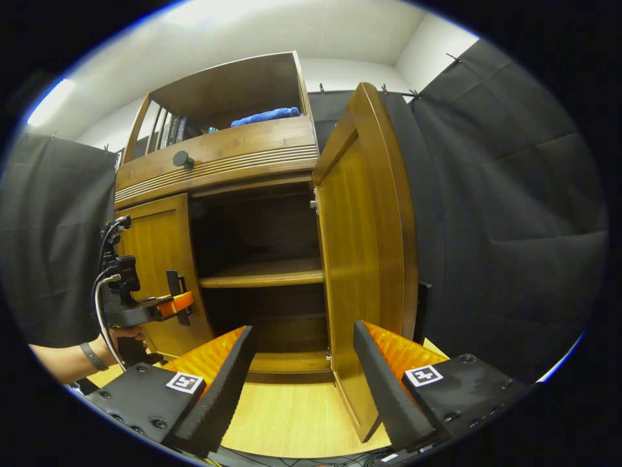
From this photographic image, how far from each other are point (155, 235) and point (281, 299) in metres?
0.567

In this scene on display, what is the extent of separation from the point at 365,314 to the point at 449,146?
111.3cm

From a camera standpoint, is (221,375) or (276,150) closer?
(221,375)

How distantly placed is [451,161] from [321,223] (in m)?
0.935

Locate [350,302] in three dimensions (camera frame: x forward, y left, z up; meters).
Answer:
(0.244, -0.050, -0.097)

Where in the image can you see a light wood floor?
[296, 415]

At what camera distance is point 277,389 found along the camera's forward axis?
454 millimetres

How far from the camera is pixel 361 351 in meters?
0.111

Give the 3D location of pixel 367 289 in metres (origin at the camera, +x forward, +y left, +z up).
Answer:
(0.179, -0.053, -0.058)

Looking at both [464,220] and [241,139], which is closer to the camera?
[241,139]

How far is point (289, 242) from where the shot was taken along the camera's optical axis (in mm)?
775

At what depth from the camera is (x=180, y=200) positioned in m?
0.409

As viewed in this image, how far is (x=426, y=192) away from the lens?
3.060 ft

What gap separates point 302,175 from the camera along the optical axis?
1.363 feet

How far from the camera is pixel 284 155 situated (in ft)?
1.329

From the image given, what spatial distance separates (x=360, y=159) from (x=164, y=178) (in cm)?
47.8

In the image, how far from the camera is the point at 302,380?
0.487 meters

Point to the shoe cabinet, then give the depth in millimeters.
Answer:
[244, 168], 405 millimeters
